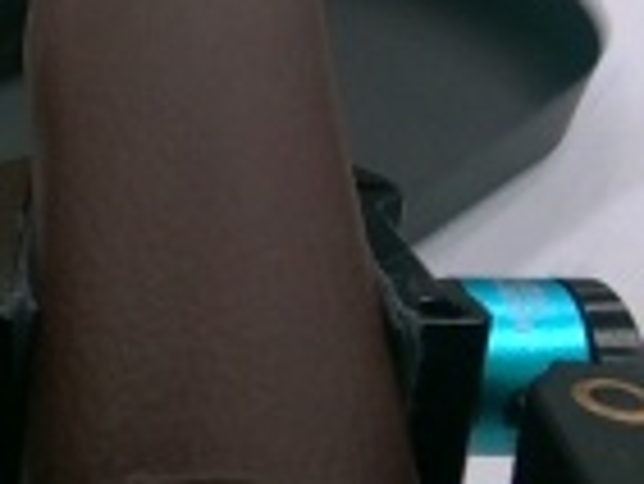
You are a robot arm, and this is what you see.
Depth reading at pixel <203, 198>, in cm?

8.6 centimeters

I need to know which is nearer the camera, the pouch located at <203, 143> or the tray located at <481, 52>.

the pouch

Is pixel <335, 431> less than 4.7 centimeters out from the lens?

no

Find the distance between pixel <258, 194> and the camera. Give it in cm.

8.8 centimeters

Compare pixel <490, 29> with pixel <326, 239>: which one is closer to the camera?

pixel <326, 239>

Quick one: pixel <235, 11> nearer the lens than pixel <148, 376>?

no

